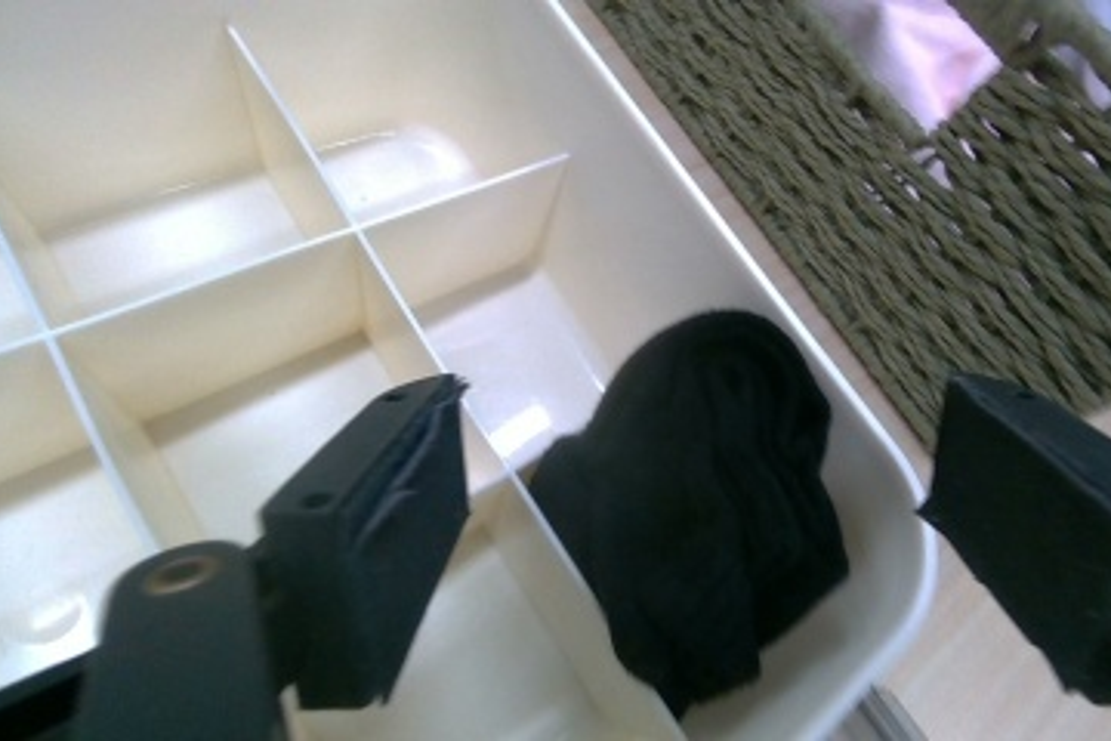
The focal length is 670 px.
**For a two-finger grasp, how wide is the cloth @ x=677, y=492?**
about 5.6 cm

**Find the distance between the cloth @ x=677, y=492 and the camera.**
about 12.5 cm

